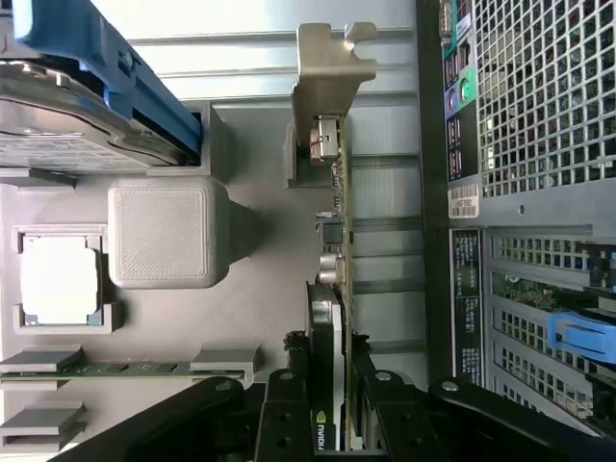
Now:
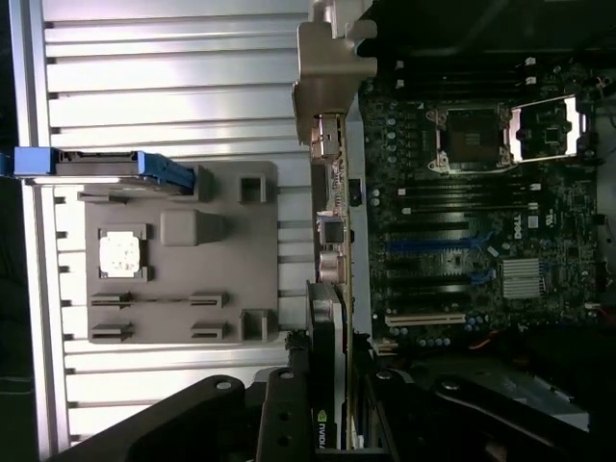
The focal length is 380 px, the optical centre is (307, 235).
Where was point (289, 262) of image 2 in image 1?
[371, 292]
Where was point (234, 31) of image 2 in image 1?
out of view
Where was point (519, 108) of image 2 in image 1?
out of view
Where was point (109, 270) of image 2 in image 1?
[40, 312]
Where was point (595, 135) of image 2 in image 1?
out of view
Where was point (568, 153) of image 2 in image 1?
out of view
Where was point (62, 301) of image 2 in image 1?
out of view
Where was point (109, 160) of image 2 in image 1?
out of view
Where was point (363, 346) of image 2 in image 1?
on the gripper
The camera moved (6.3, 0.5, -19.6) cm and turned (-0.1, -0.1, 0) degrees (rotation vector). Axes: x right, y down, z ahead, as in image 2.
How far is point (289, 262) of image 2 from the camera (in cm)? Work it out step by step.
In image 1: (371, 292)
Lens distortion: small
Without the rotation = (371, 292) rotated by (0.1, 0.1, 0) degrees = (372, 291)
Parallax in x = 372 - 289 = 83 px
Pixels from centre = 372 - 307 = 65 px
Depth = (focal length × move right - pixels from centre × move ahead) / parallax = (380 × 6.3 - 65 × (-19.6)) / 83 = (2394 - (-1274)) / 83 = 3668 / 83 = 44.2 cm
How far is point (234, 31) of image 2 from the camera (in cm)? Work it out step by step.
In image 1: out of view, so can't triangulate
Depth by eye ≈ 43.0 cm
